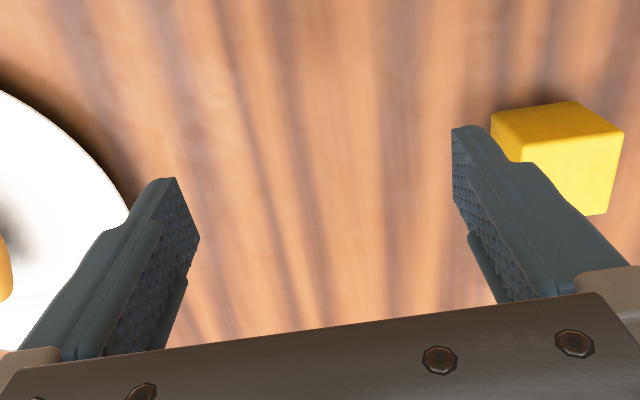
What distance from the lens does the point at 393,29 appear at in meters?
0.233

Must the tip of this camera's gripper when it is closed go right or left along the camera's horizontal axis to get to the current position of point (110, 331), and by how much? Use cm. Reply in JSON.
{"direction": "left", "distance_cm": 4.5}

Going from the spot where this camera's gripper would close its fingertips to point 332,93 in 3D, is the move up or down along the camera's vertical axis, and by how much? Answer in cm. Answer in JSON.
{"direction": "up", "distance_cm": 5.8}

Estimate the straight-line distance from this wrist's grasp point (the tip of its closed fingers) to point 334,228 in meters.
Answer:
0.151

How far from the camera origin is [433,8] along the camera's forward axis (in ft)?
0.747

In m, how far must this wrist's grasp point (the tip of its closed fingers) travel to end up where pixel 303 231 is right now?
0.153

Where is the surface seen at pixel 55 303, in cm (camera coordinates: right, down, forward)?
(-6.2, 2.4, 10.1)

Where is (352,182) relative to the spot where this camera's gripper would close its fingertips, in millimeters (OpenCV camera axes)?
(23, -7, 130)

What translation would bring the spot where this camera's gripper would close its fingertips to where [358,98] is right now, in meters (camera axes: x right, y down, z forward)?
(0.024, -0.055, 0.100)

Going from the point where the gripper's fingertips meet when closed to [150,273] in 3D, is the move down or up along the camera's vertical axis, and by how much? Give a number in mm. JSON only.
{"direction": "down", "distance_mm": 26}

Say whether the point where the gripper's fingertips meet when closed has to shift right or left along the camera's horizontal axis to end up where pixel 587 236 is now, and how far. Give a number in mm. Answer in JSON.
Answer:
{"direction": "right", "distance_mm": 55}

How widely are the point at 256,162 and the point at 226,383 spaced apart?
22.1cm

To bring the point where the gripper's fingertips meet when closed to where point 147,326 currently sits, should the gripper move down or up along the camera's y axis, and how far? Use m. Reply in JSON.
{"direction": "down", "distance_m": 0.039}

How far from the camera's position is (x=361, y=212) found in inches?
11.63

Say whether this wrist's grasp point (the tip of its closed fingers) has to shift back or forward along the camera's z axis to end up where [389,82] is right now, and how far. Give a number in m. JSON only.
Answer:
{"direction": "forward", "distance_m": 0.095}

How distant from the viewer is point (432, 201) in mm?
291

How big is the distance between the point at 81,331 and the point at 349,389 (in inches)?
2.55

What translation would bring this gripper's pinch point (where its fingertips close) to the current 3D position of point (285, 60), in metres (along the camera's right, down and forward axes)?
(-0.018, -0.074, 0.088)

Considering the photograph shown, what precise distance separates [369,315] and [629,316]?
28.9 centimetres

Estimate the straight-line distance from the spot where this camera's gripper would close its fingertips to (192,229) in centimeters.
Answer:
4.8
